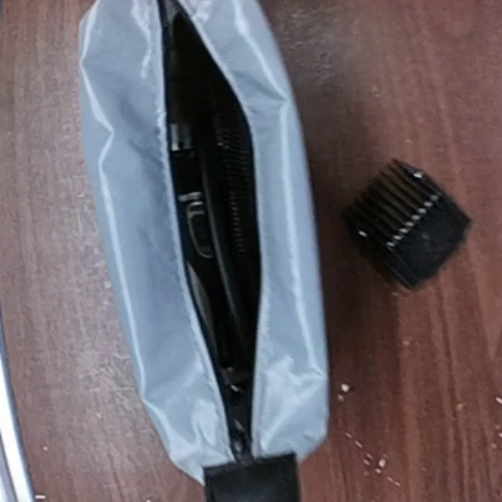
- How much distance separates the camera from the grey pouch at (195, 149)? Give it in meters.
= 0.167
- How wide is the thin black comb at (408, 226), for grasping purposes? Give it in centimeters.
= 5.5
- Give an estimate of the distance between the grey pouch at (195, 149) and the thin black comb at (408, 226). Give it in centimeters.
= 11.8
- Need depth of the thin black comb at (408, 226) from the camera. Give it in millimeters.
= 244
